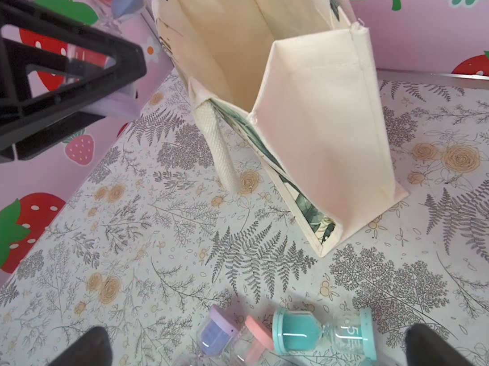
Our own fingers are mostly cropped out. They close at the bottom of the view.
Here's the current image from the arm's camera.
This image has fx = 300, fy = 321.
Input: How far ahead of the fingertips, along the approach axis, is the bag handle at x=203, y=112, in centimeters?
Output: 16.0 cm.
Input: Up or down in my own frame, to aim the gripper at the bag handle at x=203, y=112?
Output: Up.
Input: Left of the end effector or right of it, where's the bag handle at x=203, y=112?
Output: Left.
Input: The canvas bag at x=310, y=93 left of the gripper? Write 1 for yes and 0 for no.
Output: 0
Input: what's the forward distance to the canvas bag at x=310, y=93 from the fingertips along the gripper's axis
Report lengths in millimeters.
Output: 182 mm.
